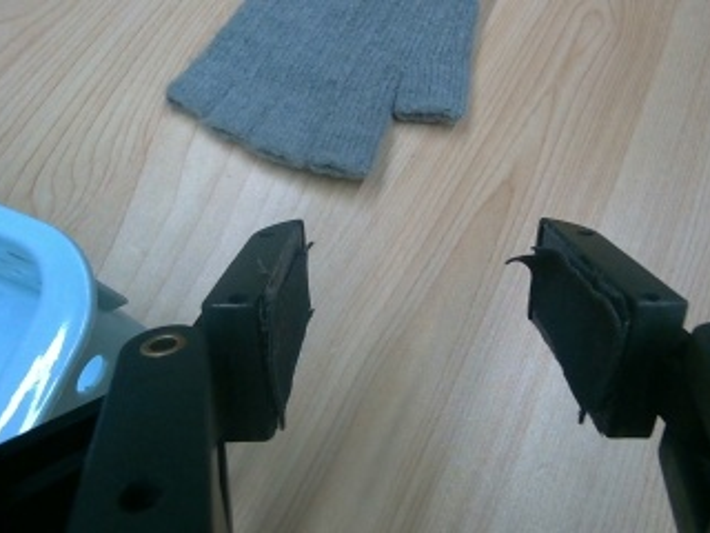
Is it point 635,254 or point 620,451 that's farther from the camera?
Answer: point 635,254
I'd like the distance from the camera to point 145,167.
Answer: 0.196 metres
camera to point 34,209 distance pls
Answer: 0.190 metres
Find the depth of point 442,247.
Answer: 0.180 metres
Depth to point 691,309, please.
Answer: 0.169 metres
